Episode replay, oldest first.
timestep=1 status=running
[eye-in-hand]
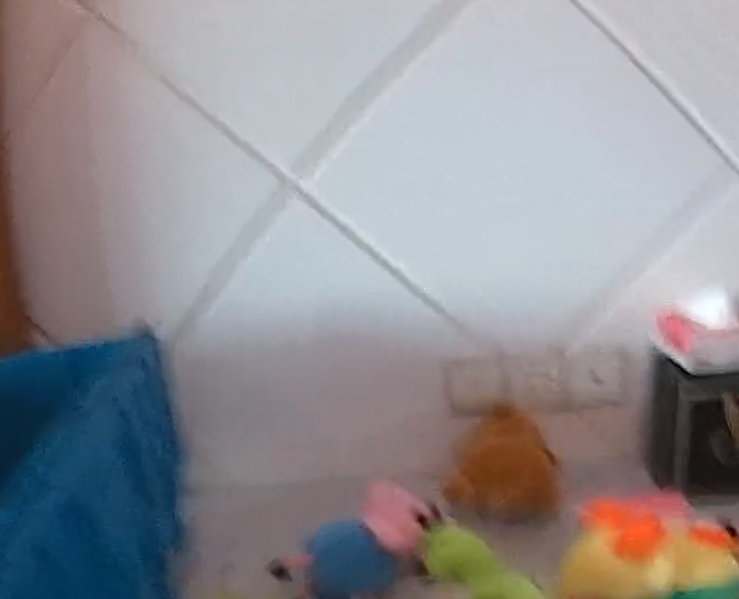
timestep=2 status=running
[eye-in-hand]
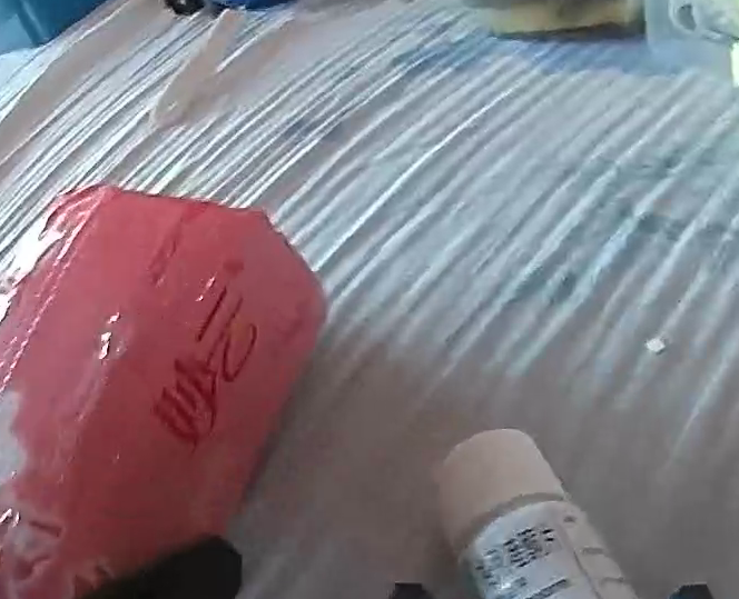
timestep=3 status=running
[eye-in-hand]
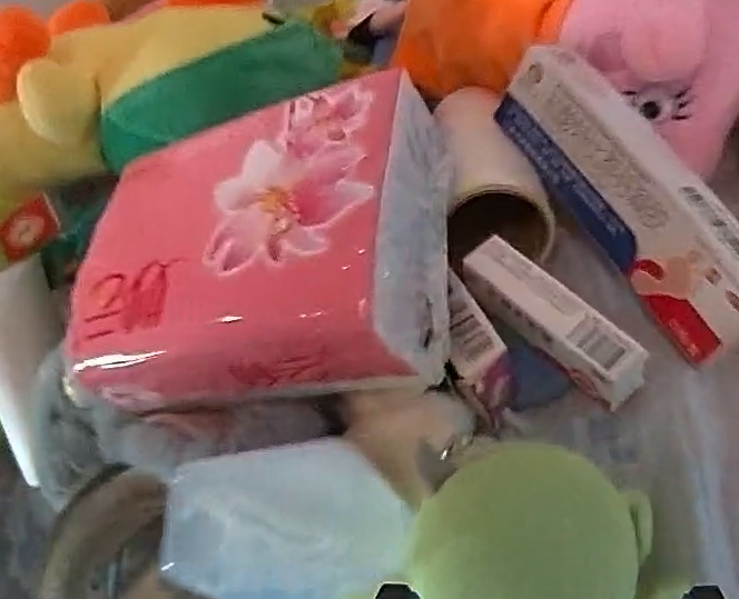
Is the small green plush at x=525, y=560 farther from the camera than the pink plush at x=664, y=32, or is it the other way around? Probably the pink plush.
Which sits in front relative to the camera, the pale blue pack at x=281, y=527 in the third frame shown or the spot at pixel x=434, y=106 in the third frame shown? The closer one is the pale blue pack at x=281, y=527 in the third frame shown.
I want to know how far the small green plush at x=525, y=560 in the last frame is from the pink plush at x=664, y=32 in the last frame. Looks like 19.1 cm.
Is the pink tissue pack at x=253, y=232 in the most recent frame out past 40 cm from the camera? no
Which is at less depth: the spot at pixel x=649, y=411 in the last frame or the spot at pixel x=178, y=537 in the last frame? The closer one is the spot at pixel x=178, y=537 in the last frame.
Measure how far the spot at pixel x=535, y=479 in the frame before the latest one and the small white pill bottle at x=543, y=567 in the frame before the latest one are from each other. About 1.9 cm, straight-line.
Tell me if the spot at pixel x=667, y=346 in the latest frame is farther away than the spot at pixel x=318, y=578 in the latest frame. yes
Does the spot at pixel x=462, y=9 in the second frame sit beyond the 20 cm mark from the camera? yes
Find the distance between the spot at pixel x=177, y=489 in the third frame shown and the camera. The spot at pixel x=177, y=489 in the third frame shown sits about 17.4 cm away.
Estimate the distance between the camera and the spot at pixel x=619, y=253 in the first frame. Looks like 88.0 cm.
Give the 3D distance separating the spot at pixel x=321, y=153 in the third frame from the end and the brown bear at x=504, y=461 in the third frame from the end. Approximately 46.1 cm.
